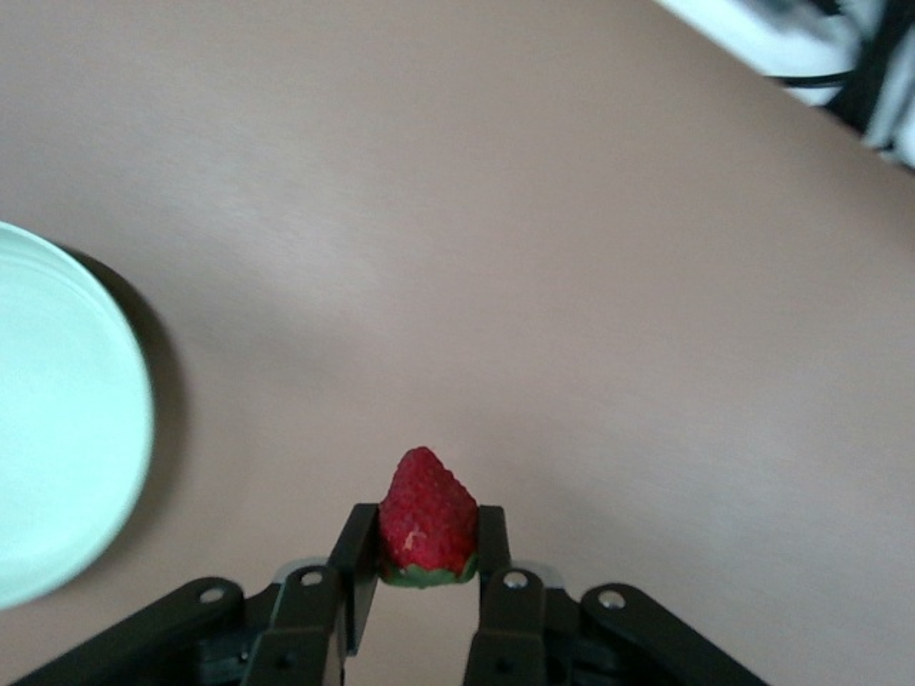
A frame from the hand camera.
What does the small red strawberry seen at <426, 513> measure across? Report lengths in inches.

1.0

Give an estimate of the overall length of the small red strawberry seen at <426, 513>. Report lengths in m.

0.039

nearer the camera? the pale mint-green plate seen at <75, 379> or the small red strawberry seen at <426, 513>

small red strawberry

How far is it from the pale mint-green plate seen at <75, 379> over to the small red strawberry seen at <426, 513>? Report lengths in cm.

24.9

